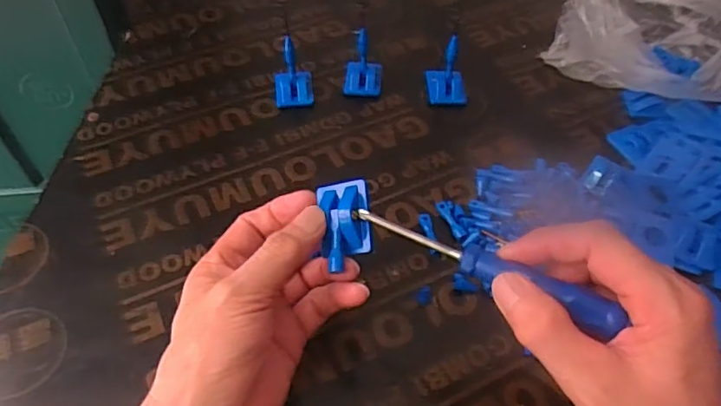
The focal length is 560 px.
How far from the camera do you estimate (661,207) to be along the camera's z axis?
44.9cm

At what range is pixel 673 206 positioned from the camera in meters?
0.451

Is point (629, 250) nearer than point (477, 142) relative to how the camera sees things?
Yes

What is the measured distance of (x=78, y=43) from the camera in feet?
2.300

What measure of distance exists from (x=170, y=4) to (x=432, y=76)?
30.1 cm

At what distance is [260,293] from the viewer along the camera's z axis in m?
0.291

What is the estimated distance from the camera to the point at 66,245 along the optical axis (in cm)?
42.4

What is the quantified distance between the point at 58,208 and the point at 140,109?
0.123 metres

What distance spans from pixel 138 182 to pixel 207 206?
6.6 cm

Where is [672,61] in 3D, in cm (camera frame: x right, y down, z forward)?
(31.8, -14.4, 56.5)

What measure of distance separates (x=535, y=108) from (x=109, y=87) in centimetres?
41.1

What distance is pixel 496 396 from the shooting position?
36.6 cm

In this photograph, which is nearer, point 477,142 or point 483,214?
point 483,214

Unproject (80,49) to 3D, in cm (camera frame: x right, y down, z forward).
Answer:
(-35.8, -19.5, 71.0)

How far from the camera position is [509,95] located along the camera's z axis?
540mm

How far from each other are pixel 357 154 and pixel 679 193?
27.0cm

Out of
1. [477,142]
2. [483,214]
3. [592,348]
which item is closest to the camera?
[592,348]

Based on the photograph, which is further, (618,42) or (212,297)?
(618,42)

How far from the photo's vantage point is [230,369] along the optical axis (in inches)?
10.60

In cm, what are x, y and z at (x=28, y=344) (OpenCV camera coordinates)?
(-22.3, 9.5, 37.3)

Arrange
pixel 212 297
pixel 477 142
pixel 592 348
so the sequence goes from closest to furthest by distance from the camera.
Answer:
1. pixel 592 348
2. pixel 212 297
3. pixel 477 142

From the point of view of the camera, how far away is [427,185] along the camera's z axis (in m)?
0.468

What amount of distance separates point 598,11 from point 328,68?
0.838ft
